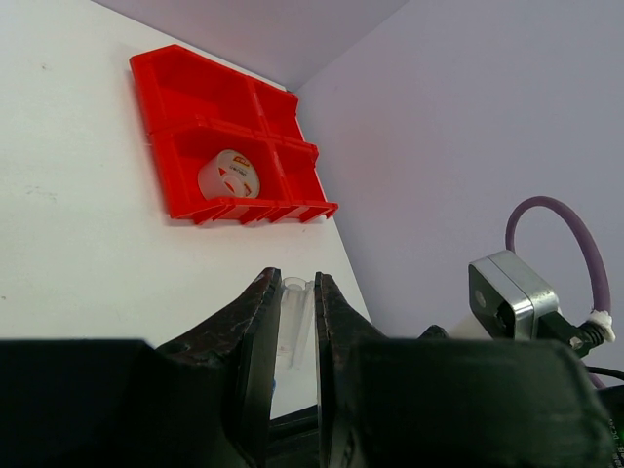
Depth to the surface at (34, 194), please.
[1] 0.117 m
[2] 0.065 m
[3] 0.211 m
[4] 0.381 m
[4]
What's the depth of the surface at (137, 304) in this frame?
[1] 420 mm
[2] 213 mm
[1]
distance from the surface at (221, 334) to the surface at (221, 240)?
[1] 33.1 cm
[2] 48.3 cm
[2]
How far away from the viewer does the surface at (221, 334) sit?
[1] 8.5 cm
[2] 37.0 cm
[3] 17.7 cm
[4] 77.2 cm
[1]
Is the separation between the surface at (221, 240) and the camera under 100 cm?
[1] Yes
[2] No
[1]
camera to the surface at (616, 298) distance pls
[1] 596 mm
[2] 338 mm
[1]
